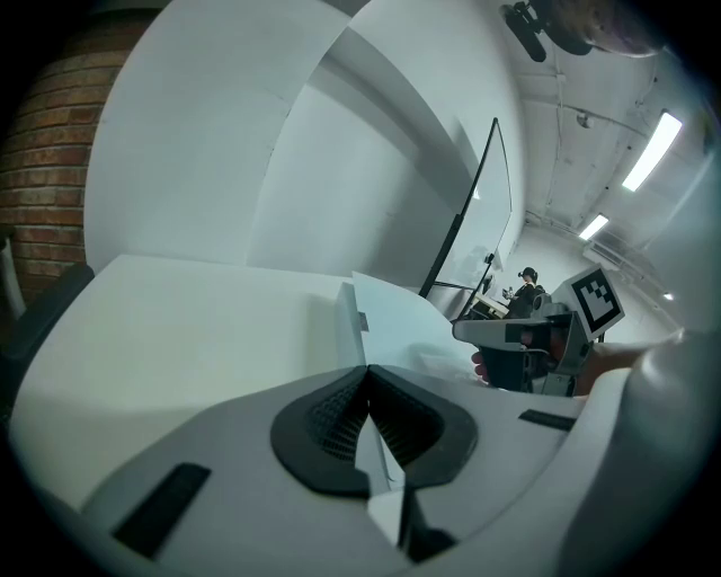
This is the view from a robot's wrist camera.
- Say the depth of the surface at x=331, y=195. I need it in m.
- approximately 0.584 m
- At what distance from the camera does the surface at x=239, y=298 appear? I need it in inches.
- approximately 10.3 in
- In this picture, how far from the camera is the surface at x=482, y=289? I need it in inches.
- approximately 113.7 in
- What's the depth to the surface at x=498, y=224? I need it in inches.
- approximately 43.7 in
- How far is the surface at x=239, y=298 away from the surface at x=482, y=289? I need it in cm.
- approximately 366.2 cm
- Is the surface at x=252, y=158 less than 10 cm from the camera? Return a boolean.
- false
